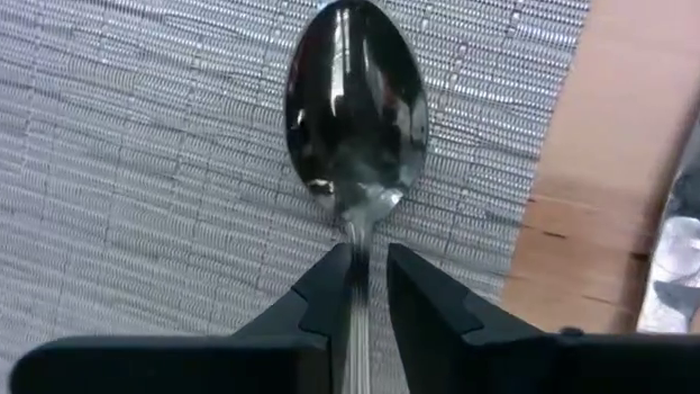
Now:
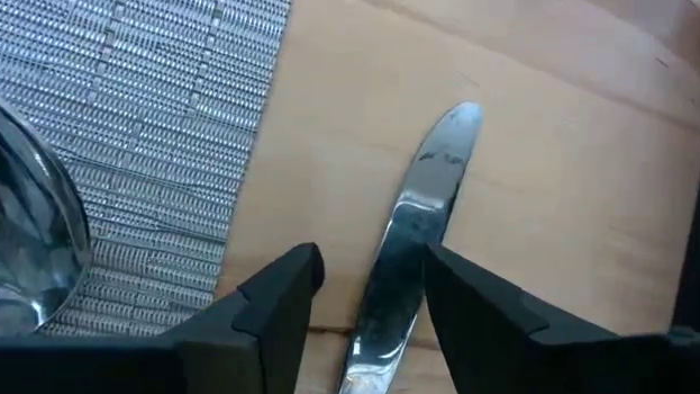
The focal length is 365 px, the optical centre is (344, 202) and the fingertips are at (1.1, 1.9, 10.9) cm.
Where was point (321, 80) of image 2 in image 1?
out of view
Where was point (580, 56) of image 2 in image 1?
out of view
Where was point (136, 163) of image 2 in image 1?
[461, 84]
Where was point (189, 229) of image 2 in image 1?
[506, 145]
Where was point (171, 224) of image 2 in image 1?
[490, 140]
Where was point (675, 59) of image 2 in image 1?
out of view
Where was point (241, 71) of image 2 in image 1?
out of view
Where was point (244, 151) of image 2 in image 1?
[562, 68]
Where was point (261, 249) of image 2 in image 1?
[571, 169]
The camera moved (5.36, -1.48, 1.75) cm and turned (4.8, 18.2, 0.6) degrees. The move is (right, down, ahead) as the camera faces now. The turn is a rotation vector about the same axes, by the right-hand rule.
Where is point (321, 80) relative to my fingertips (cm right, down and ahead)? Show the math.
In image 1: out of view, so can't triangulate
Depth by eye ≈ 10.6 cm
Right of the camera = (x - centre x) × depth / focal length = (321 - 344) × 10.6 / 365 = -0.7 cm
Down from the camera = (y - centre y) × depth / focal length = (80 - 202) × 10.6 / 365 = -3.5 cm
Offset = (right, down, depth) - fingertips = (-0.7, -3.5, 10.6) - (1.1, 1.9, 10.9) = (-1.8, -5.4, -0.3) cm
Between the fingers? no
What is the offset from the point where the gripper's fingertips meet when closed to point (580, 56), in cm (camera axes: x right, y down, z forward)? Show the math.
In image 1: out of view, so can't triangulate
Depth by eye ≈ 12.5 cm
Right of the camera ≈ 8.2 cm
Down from the camera ≈ -5.1 cm
Offset = (right, down, depth) - fingertips = (8.2, -5.1, 12.5) - (1.1, 1.9, 10.9) = (7.1, -7.0, 1.6) cm
Between the fingers? no
